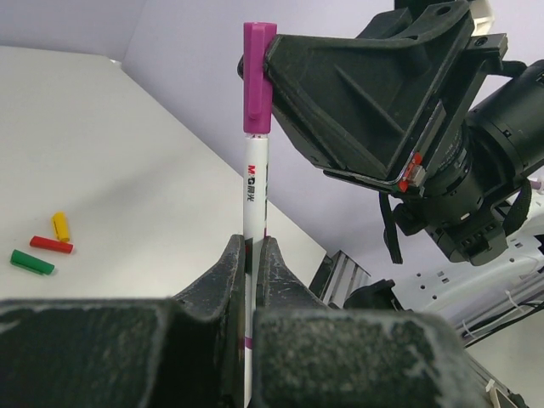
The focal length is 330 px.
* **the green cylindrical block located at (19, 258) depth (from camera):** 34 centimeters
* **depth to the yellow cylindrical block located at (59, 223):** 40 centimeters
